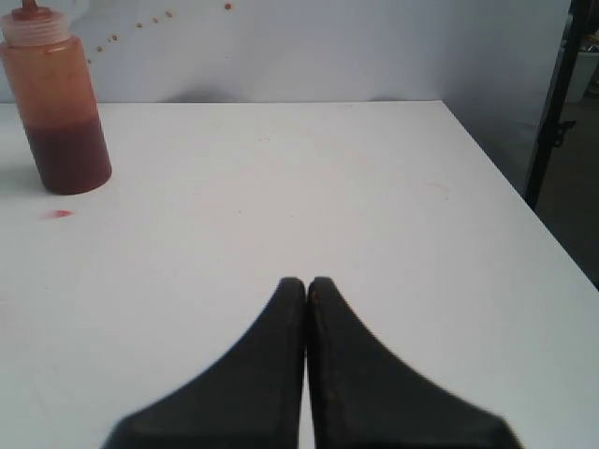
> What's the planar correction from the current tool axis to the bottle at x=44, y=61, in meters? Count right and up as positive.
-0.205, 0.051
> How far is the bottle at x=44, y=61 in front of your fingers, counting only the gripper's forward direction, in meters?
0.298
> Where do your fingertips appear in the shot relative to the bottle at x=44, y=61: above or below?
below
